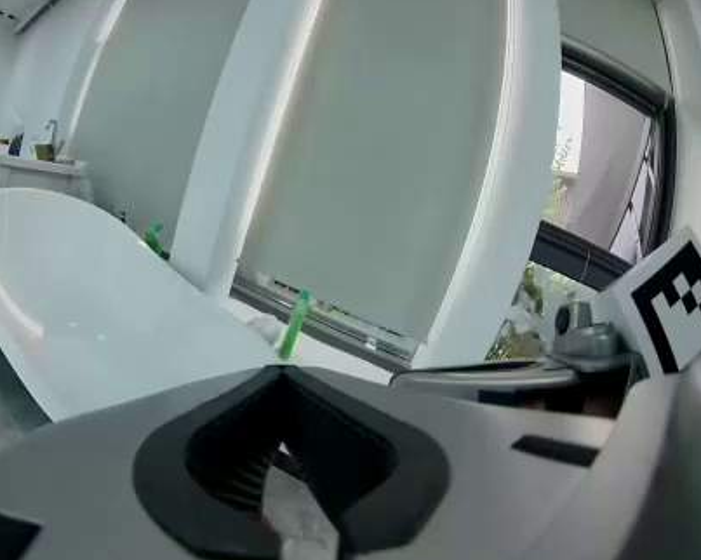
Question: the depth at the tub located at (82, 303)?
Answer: about 72.6 cm

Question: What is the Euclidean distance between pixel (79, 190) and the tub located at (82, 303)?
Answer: about 68.7 cm

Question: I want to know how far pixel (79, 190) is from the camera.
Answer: about 85.2 cm

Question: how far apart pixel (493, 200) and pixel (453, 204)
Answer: about 12.9 cm

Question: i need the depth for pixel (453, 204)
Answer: about 84.4 cm

